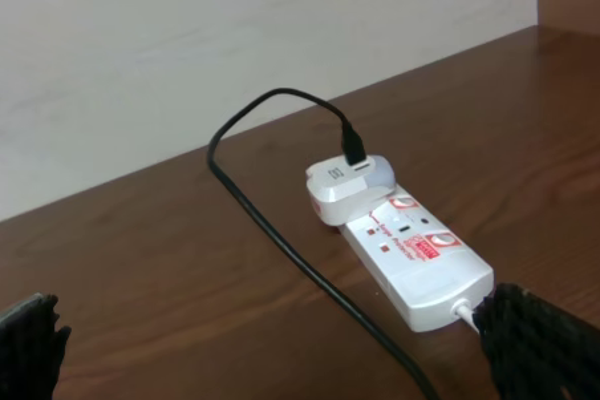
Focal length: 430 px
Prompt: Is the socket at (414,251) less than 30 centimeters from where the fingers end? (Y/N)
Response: Y

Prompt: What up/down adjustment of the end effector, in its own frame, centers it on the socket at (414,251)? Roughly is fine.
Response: The gripper should go 10 centimeters down.

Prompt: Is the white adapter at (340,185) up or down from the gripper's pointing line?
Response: It's down in the gripper's frame.

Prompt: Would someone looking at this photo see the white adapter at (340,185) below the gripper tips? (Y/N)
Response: N.

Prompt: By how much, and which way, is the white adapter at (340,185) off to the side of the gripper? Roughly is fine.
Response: My estimate is 6 centimeters to the right.

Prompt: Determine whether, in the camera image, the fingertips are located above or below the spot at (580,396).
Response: In the camera image, the fingertips are above the spot at (580,396).

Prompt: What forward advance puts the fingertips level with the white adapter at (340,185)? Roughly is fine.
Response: Estimated 24 centimeters.

